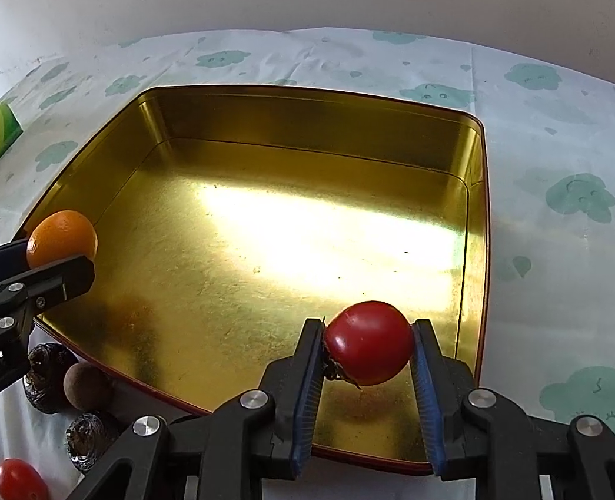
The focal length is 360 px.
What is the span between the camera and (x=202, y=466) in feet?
0.20

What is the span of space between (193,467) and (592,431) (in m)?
0.09

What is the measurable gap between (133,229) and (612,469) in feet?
0.83

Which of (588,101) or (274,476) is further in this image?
(588,101)

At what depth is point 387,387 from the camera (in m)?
0.14

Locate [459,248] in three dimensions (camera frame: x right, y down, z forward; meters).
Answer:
(0.081, 0.000, 0.182)

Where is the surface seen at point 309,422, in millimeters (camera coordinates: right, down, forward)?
(-1, 42, 81)

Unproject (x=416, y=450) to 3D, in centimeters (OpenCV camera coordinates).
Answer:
(4.1, 8.1, 12.6)

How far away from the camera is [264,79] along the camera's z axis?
1.043 feet

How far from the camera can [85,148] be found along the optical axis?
0.20 metres

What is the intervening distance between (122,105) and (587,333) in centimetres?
43.9

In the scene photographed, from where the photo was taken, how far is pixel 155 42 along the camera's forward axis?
43.6 centimetres

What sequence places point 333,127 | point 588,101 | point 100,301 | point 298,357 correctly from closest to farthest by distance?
point 298,357 → point 100,301 → point 333,127 → point 588,101

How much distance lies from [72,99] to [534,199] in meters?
0.53

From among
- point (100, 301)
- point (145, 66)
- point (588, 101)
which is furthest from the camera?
point (145, 66)

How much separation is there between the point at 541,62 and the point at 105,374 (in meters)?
0.47

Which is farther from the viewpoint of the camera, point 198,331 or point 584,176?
point 584,176

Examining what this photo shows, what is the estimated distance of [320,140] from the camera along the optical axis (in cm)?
22.9

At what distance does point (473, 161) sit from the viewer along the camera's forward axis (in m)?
0.18

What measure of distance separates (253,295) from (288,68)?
0.25m

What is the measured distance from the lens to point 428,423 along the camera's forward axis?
7.7 centimetres

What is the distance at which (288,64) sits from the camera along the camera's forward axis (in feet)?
1.09

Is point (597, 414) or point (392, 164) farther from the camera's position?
point (392, 164)
